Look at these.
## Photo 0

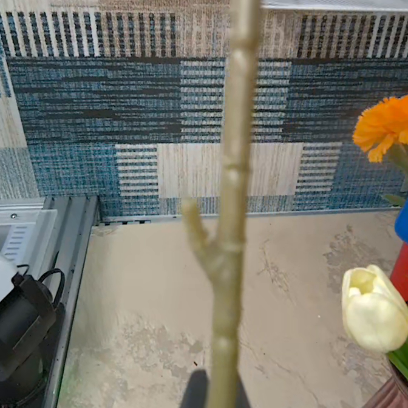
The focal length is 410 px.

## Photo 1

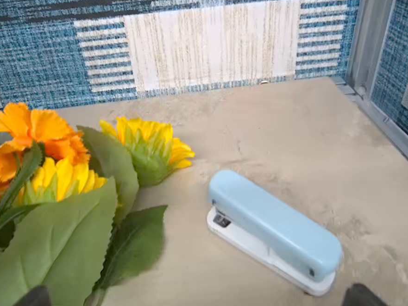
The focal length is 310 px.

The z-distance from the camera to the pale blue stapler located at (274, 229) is 8.8 inches.
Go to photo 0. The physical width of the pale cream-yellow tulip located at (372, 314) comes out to 1.3 inches.
